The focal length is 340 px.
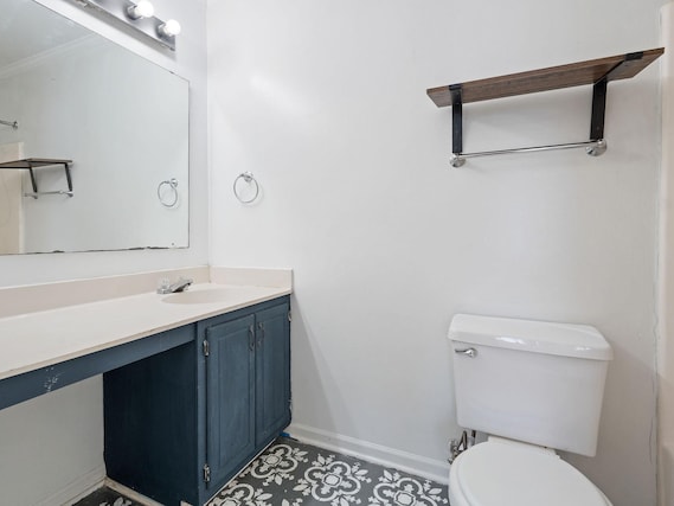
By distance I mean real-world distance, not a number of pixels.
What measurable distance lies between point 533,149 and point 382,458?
1532 millimetres

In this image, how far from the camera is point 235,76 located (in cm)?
196

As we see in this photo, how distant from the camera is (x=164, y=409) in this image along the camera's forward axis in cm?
132

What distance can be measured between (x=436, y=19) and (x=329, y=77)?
53 cm

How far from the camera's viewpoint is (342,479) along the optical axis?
5.11 ft

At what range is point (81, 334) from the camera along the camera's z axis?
38.7 inches

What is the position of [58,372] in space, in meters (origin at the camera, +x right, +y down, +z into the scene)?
(-0.71, 0.30, 0.83)

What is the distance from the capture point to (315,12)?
1.74 m

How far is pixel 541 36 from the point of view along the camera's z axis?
138 centimetres

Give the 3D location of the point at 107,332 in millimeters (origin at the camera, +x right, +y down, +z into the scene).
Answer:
(-704, 243, 1007)

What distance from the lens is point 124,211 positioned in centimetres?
161

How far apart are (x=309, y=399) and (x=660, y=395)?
1.44 meters

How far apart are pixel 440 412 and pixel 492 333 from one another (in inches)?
21.0

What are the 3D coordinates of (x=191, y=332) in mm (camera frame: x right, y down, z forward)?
(-539, 293, 1231)

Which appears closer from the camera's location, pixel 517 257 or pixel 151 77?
pixel 517 257

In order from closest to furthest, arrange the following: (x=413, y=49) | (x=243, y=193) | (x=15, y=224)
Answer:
(x=15, y=224)
(x=413, y=49)
(x=243, y=193)

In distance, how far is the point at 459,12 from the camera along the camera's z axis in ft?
4.88

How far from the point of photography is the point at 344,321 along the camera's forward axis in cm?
174

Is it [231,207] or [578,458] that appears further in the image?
[231,207]

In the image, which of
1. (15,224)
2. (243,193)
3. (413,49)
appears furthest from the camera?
(243,193)

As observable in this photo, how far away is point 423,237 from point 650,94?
93cm

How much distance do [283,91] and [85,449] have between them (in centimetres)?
194
